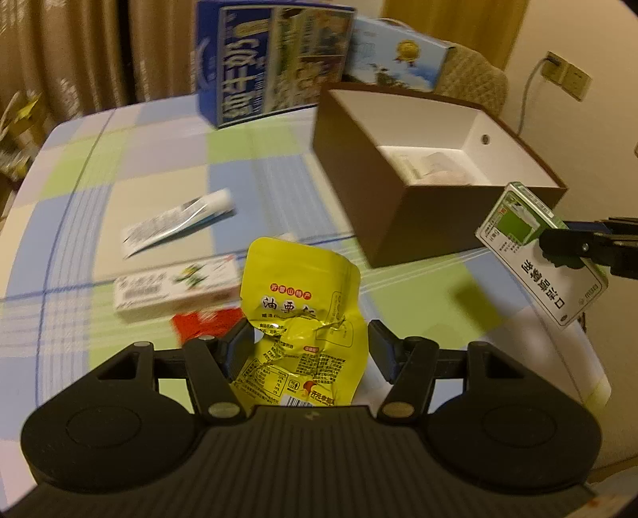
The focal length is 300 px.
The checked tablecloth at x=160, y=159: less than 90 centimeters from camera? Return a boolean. true
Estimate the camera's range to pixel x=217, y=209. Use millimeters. about 330 millimeters
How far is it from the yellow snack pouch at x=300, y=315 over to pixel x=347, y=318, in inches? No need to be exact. about 1 inch
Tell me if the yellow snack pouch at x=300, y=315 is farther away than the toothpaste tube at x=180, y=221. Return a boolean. false
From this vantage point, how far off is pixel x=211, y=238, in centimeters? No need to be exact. about 33 centimeters
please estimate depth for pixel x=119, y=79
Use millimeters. about 1030 millimeters
